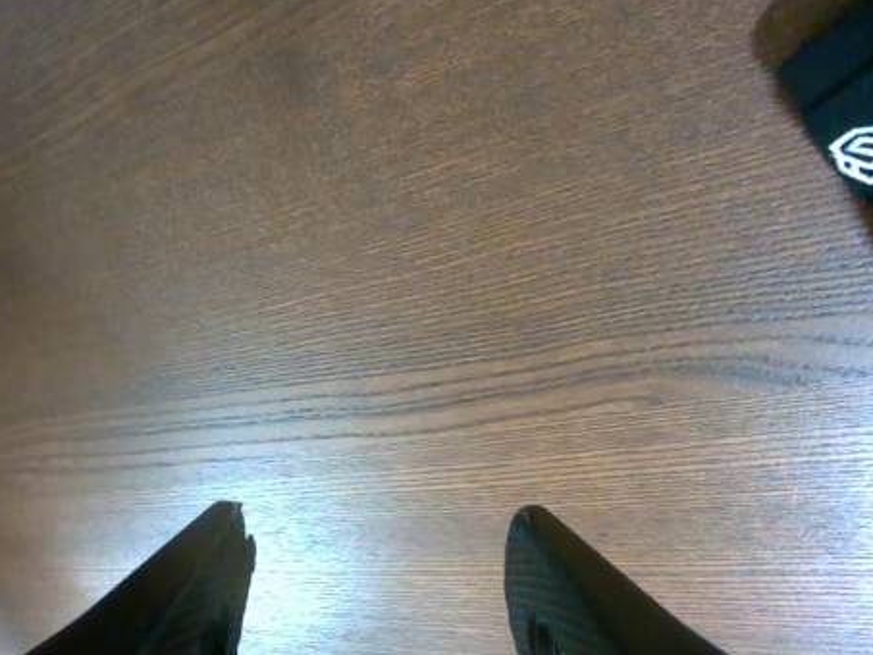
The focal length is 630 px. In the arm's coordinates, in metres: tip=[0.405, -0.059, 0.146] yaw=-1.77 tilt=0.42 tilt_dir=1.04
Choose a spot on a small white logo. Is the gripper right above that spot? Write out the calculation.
Small white logo: at (872, 147)
Where the gripper would land: (539, 289)
Error right in the image ≈ 0.087 m
Error up in the image ≈ 0.053 m
Image right, in the arm's axes = (cos(yaw), sin(yaw)) = (cos(-1.77), sin(-1.77)) = (-0.198, -0.980)
Image up, in the arm's axes = (-sin(yaw), cos(yaw)) = (0.980, -0.198)
Move = error right * image right + error up * image up = 0.087 * (-0.198, -0.980) + 0.053 * (0.980, -0.198) = (0.035, -0.096) m
Goal = tip + move = (0.405, -0.059) + (0.035, -0.096) = (0.440, -0.155) m
Distance to move = sqrt(0.035^2 + (-0.096)^2) = 0.102 m
Lined up (within 0.02 m)? 0.102 >= 0.02, so no
